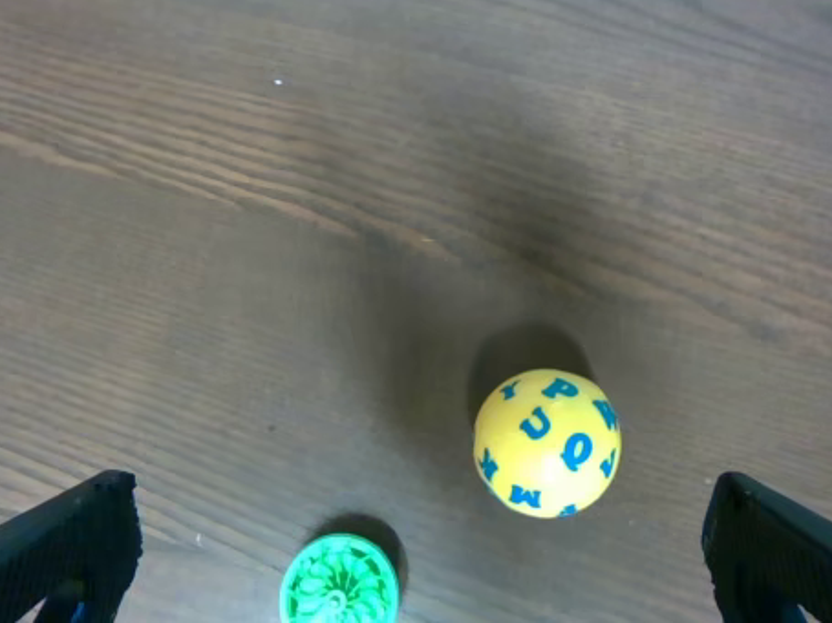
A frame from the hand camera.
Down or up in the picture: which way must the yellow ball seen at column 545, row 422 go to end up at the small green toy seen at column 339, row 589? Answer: down
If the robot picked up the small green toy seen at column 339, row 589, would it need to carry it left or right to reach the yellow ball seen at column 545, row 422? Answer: right
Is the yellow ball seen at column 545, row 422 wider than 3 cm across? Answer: yes
